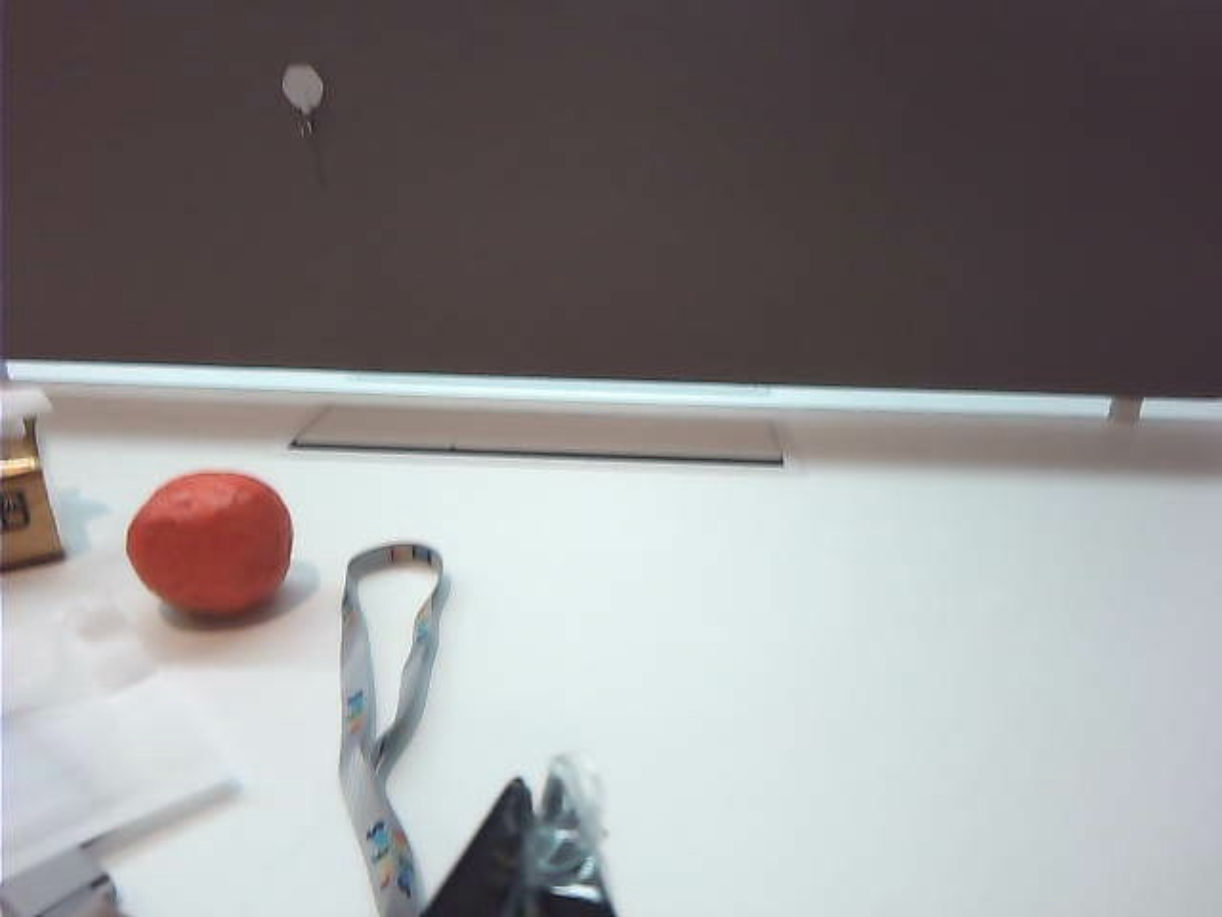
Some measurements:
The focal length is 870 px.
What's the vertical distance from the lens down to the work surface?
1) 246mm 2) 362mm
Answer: 1
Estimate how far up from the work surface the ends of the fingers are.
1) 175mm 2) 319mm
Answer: 1
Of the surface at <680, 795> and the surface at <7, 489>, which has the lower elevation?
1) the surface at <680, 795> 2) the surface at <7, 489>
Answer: 1
